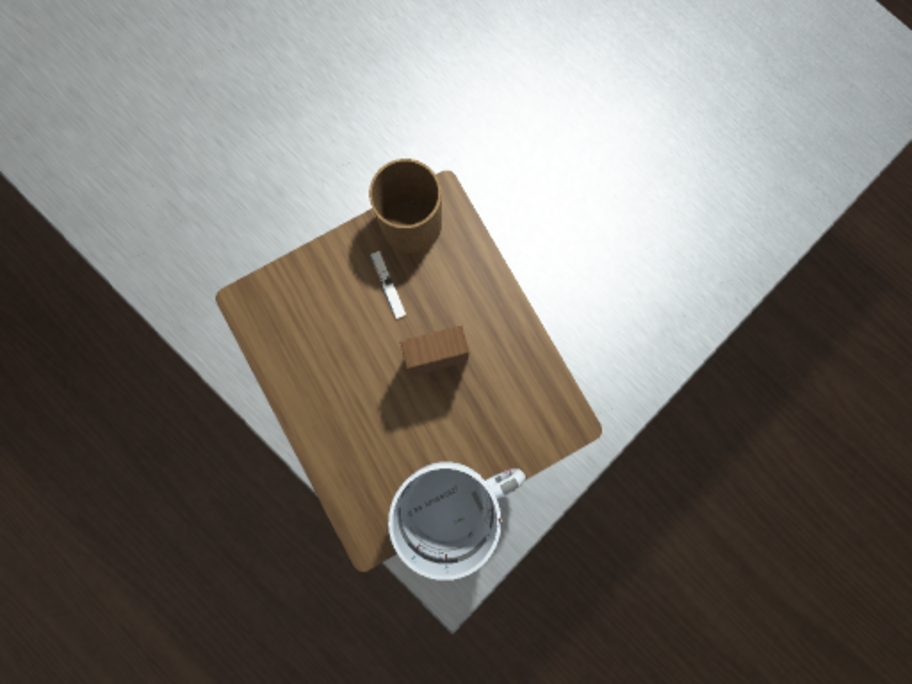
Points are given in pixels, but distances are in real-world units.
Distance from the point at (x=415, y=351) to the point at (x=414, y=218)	145 millimetres
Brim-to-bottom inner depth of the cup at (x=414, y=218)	73 millimetres
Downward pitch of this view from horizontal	83°
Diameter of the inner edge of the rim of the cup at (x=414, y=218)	50 millimetres
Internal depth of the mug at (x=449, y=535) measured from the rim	93 millimetres
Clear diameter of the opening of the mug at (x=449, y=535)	71 millimetres
